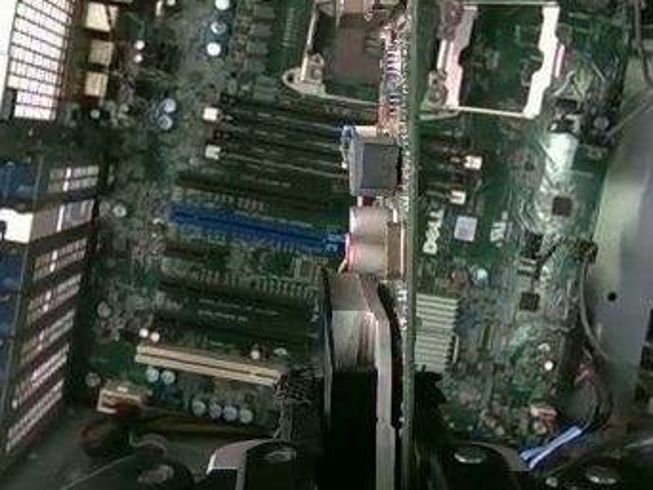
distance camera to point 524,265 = 17.4 inches
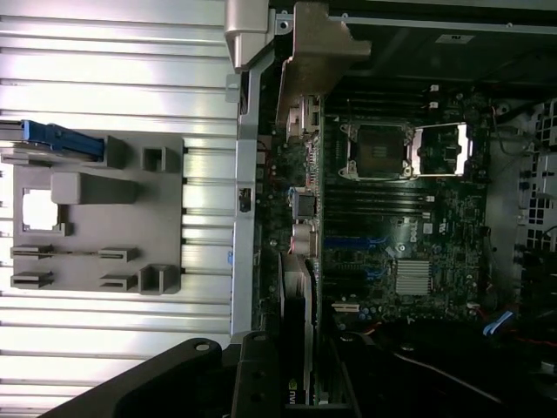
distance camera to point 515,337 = 15.7 inches
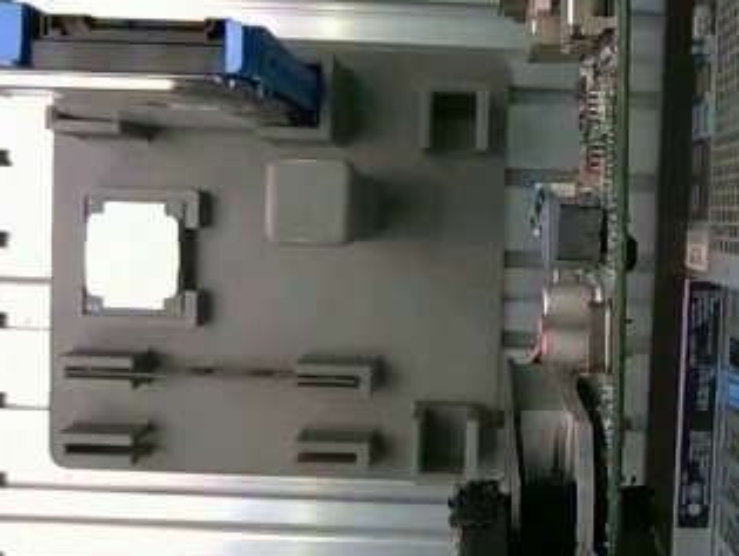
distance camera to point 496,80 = 17.3 inches
